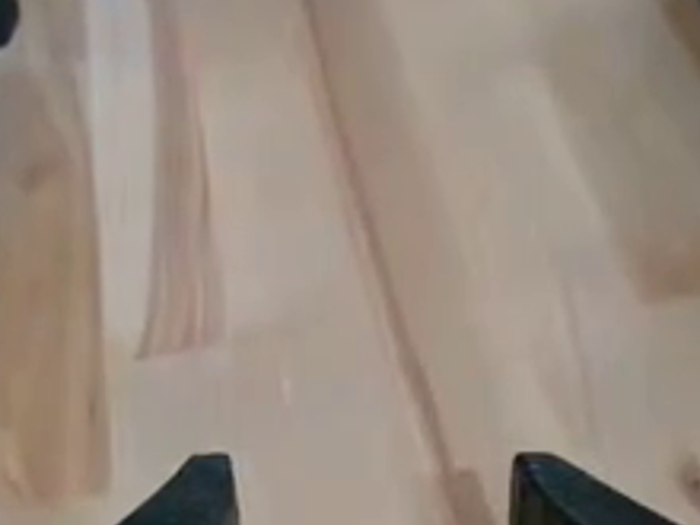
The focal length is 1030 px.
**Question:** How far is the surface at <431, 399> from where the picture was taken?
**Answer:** I'd say 13.0in.

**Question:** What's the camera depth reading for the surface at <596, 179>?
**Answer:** 15.2in from the camera.

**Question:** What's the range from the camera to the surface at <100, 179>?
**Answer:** Approximately 15.9in.

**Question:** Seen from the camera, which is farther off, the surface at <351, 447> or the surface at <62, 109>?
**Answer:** the surface at <62, 109>

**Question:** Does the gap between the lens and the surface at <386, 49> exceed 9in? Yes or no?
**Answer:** yes

